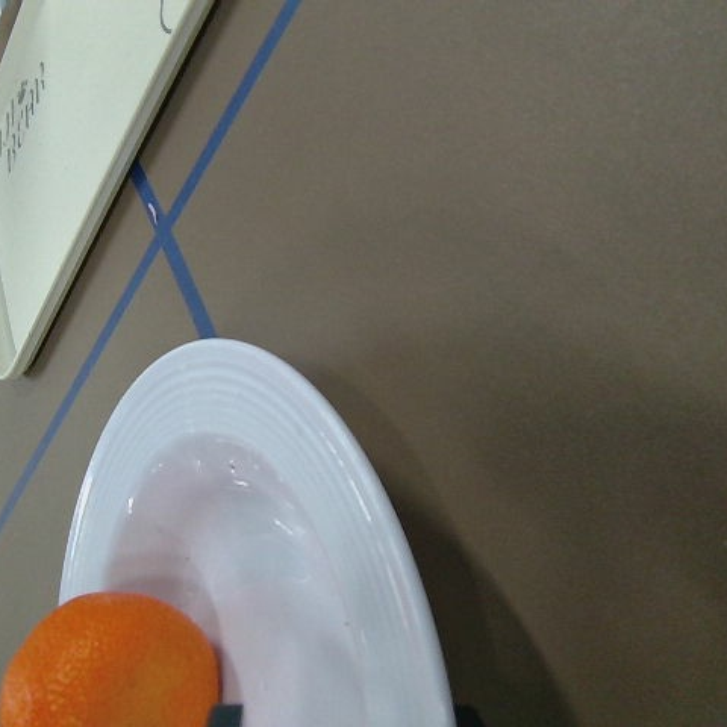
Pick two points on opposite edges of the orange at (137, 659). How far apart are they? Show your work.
Real size: about 6.2 cm
Edges: (12, 659), (215, 659)
Size in the image = 215 - 12 = 203 px
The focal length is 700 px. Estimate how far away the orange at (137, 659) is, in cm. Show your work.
Distance = focal length * real size / size in the image = 700 * 6.2 / 203 = 21.4 cm
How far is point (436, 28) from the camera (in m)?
0.22
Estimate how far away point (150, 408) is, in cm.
24.3
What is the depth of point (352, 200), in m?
0.24
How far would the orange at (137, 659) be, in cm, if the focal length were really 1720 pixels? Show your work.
Distance = focal length * real size / size in the image = 1720 * 6.2 / 203 = 52.5 cm
